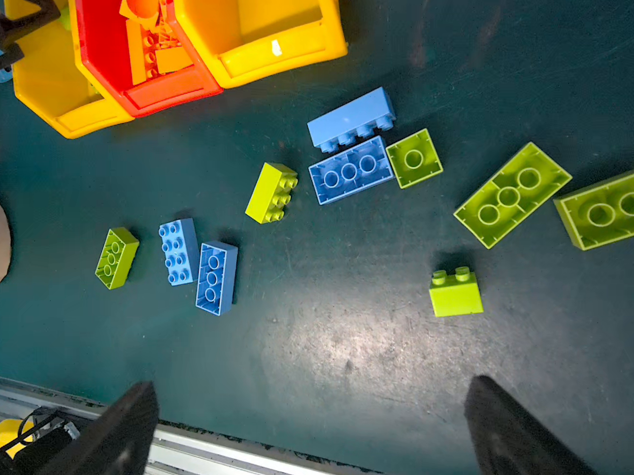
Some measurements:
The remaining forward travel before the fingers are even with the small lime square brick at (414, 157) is 6.9 inches.
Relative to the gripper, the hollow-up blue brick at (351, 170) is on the right.
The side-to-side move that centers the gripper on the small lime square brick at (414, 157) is 3.6 inches right.
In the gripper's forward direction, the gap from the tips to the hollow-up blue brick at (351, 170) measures 7.7 inches.
